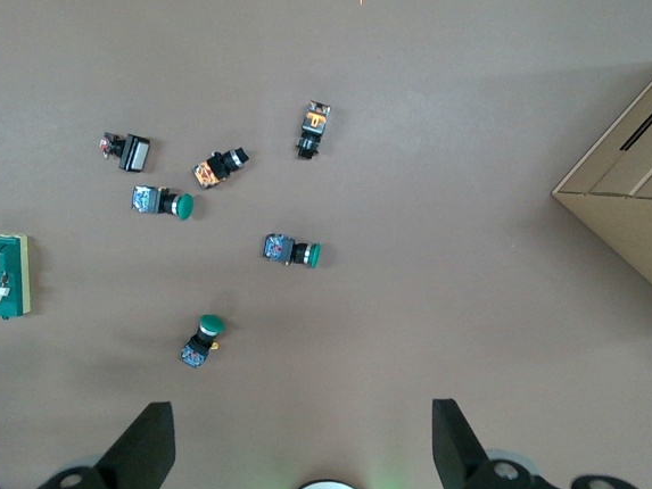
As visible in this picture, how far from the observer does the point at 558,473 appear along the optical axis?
0.703m

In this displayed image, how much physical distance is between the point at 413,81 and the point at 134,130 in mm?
408

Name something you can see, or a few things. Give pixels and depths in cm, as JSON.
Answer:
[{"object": "switch", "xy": [1, 274], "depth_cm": 63.9}]

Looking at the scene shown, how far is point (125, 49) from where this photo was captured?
2.055ft

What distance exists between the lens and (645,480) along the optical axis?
0.700 metres

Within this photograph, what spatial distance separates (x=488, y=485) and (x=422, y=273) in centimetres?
57.4

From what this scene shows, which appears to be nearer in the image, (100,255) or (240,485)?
(100,255)

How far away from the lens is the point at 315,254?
636 millimetres

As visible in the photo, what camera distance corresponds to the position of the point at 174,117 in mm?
638

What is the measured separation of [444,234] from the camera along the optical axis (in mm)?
652

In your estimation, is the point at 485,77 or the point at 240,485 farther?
the point at 240,485

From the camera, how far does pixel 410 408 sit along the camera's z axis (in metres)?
0.694

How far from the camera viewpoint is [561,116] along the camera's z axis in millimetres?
622

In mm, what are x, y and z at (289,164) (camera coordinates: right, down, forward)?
(-53, -117, 643)

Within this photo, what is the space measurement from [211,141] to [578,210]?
0.536 metres

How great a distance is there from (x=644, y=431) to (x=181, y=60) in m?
0.911

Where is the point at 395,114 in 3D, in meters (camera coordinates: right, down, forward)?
(0.099, -0.187, 0.629)

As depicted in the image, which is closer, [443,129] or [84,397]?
[443,129]
